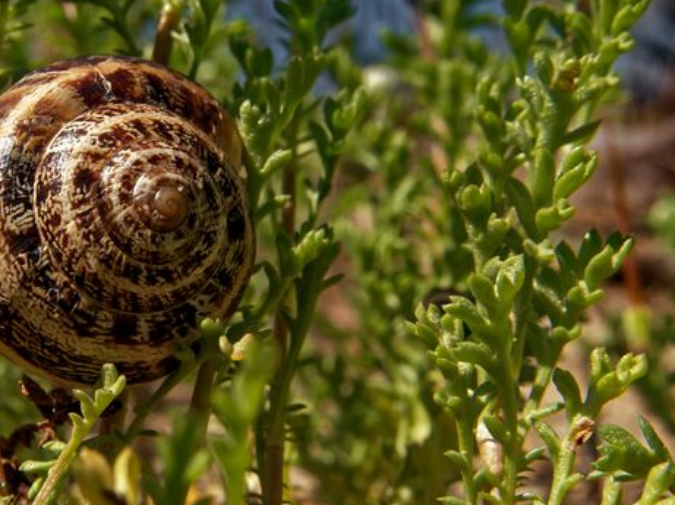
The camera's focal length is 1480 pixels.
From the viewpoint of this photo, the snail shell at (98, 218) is 128 mm away.
